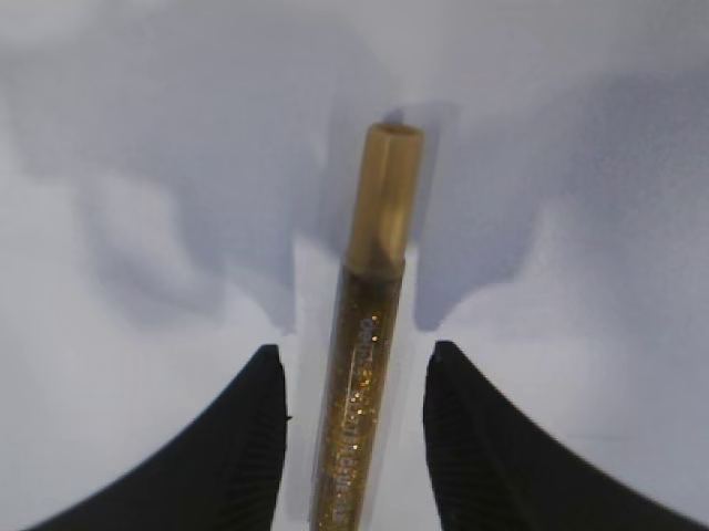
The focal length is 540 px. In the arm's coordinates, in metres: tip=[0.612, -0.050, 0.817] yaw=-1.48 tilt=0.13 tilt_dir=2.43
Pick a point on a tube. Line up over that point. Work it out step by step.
Tube: at (366, 333)
Going straight down, the gripper lands at: (353, 342)
Offset right in the picture: about 0.003 m
Offset up in the picture: about 0.002 m
Picture right, in the arm's axes = (cos(yaw), sin(yaw)) = (cos(-1.48), sin(-1.48)) = (0.091, -0.996)
Picture up, in the arm's axes = (-sin(yaw), cos(yaw)) = (0.996, 0.091)
Move = offset right * picture right + offset up * picture up = 0.003 * (0.091, -0.996) + 0.002 * (0.996, 0.091) = (0.002, -0.003) m
Goal = tip + move = (0.612, -0.050) + (0.002, -0.003) = (0.614, -0.053) m
Length of the move = sqrt(0.002^2 + (-0.003)^2) = 0.004 m
Lined up before moving (within 0.02 m)? 0.004 < 0.02, so yes
